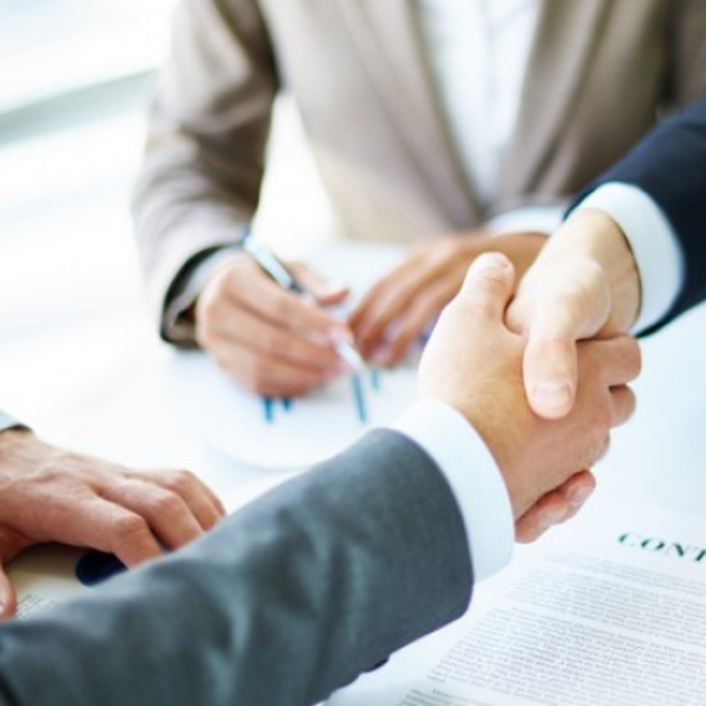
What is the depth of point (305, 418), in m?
1.208
